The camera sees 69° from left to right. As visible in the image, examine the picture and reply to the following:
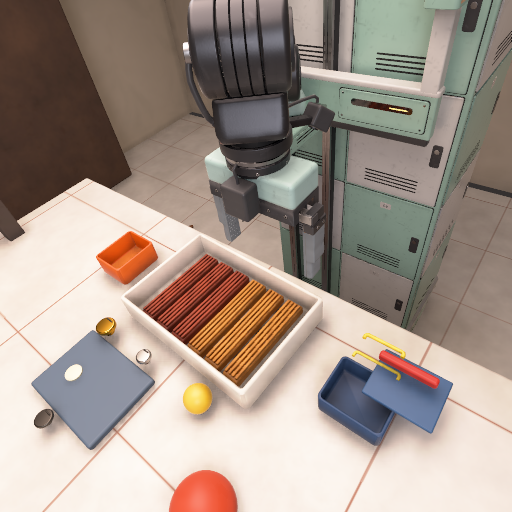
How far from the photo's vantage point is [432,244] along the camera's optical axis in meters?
1.110

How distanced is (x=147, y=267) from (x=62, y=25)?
1.905m

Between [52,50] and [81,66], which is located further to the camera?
[81,66]

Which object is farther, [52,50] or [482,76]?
[52,50]

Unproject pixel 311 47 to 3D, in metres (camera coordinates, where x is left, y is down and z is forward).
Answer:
(-0.138, -0.518, 0.920)

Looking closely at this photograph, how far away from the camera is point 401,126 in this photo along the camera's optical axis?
2.750ft

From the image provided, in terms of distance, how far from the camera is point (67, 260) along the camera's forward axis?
1056 mm

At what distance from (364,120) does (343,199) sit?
0.326 metres

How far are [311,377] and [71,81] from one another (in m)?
2.337

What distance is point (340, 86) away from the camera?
0.872m

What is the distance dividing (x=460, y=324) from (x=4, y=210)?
5.849 ft

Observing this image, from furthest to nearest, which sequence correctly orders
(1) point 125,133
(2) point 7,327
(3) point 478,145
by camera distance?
1. (1) point 125,133
2. (3) point 478,145
3. (2) point 7,327

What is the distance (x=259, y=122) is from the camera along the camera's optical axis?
0.313 meters

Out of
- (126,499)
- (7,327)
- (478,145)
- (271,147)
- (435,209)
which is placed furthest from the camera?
(478,145)

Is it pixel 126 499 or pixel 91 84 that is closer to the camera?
pixel 126 499

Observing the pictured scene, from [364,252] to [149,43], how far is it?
2640 mm

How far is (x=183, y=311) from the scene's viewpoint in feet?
2.733

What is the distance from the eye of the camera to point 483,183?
7.379ft

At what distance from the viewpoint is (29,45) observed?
6.574 feet

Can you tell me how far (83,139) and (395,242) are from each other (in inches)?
84.54

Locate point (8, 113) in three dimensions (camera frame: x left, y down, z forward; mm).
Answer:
(1366, -786, 2044)

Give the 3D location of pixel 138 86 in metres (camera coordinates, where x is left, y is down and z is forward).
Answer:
(0.946, -1.365, 2.982)

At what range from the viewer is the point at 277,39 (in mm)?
260
